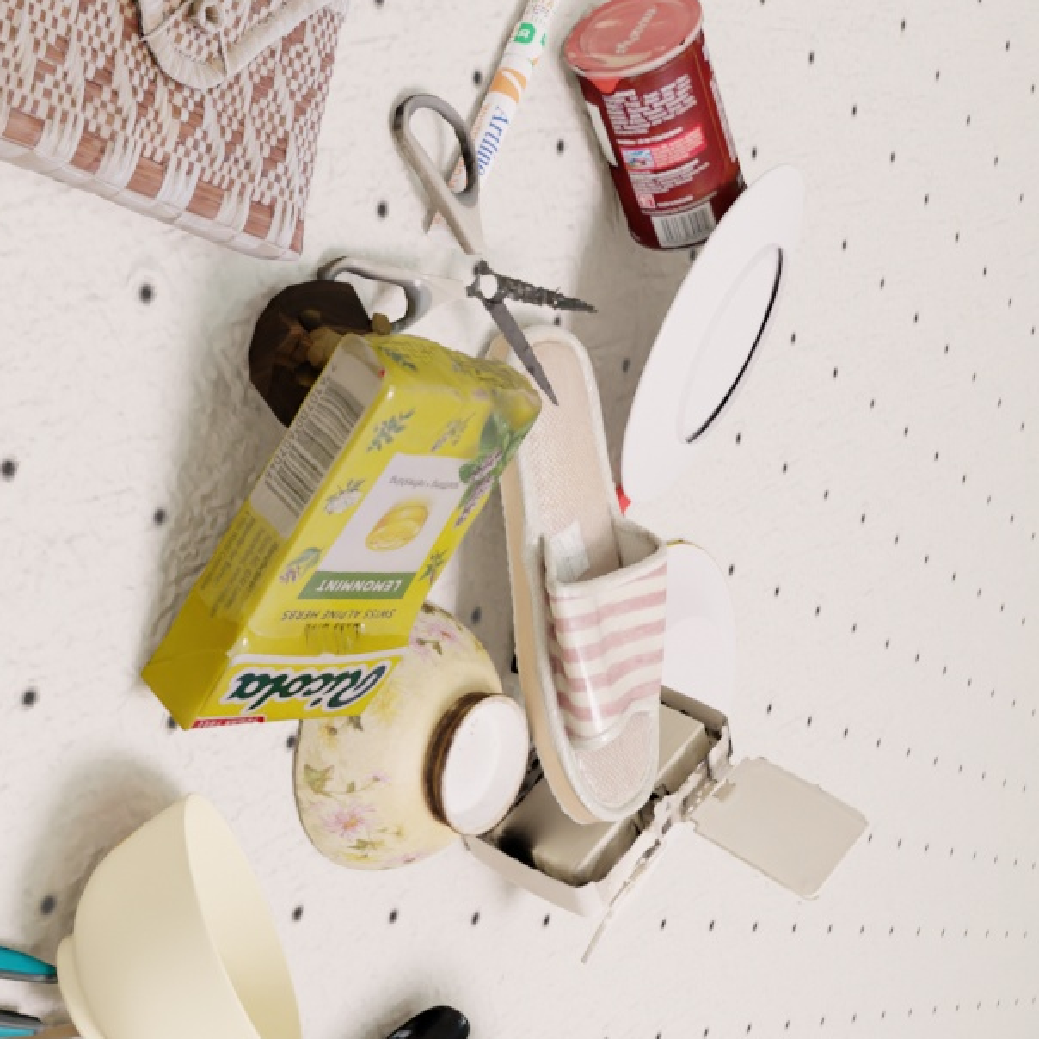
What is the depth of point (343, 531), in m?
0.647
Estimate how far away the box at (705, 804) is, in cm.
87.4
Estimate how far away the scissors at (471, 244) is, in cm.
74.3
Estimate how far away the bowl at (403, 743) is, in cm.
79.0
